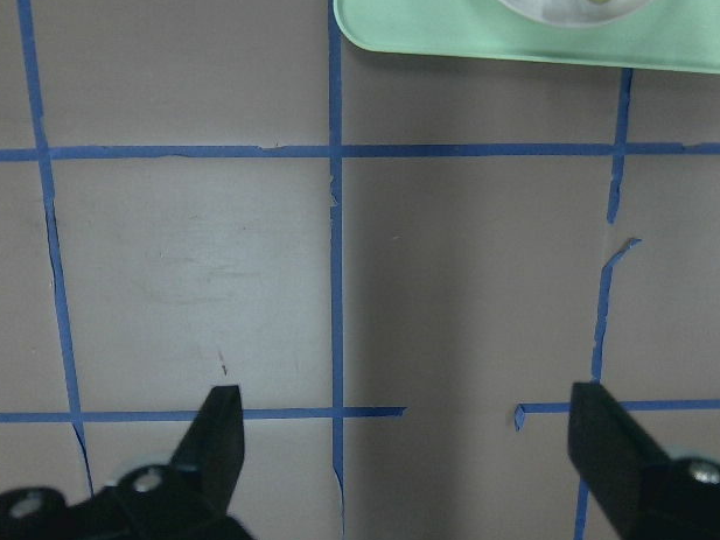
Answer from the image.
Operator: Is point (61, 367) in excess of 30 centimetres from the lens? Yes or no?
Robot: yes
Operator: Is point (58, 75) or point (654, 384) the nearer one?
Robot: Comparing how far point (58, 75) and point (654, 384) are from the camera, the nearer is point (58, 75).
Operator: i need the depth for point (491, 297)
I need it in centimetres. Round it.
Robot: From the viewpoint of this photo, point (491, 297) is 48 centimetres away.
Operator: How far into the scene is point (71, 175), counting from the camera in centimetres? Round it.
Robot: The camera sees point (71, 175) at a depth of 45 centimetres.
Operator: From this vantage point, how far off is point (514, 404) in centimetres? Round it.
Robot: Point (514, 404) sits 51 centimetres from the camera.
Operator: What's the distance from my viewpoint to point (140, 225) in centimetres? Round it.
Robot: The distance from the camera to point (140, 225) is 46 centimetres.
